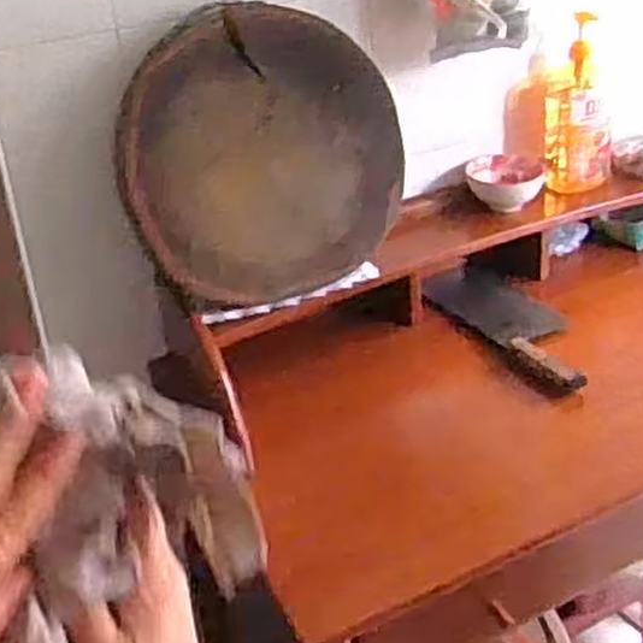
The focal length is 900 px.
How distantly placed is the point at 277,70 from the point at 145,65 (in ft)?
0.487

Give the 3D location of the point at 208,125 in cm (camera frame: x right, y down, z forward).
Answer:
(-12.8, -22.4, 100.8)

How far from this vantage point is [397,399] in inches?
47.53

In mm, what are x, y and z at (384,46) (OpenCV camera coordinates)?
(82, -361, 1137)

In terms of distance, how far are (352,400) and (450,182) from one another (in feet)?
1.095

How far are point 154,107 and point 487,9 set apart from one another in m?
0.430

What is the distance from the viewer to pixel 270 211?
1069mm

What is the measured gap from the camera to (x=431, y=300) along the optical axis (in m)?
1.203

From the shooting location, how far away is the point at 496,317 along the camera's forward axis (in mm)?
1232

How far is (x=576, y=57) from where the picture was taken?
121.8cm

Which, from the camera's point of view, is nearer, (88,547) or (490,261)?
(88,547)

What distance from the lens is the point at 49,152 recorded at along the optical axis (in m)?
0.995

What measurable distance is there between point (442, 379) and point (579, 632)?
0.702 m

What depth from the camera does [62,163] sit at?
100.5cm

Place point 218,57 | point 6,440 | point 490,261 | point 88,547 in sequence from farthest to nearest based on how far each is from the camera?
point 490,261, point 218,57, point 88,547, point 6,440

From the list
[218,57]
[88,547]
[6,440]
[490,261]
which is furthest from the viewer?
[490,261]

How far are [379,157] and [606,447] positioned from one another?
0.435 m

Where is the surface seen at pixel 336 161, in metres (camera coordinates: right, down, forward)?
(0.018, -0.195, 1.076)

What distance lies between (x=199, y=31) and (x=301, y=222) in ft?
0.842

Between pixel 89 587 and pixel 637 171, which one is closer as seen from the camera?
pixel 89 587

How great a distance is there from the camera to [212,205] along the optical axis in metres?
1.037

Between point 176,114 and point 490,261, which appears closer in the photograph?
point 176,114

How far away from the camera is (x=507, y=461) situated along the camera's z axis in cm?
114.1
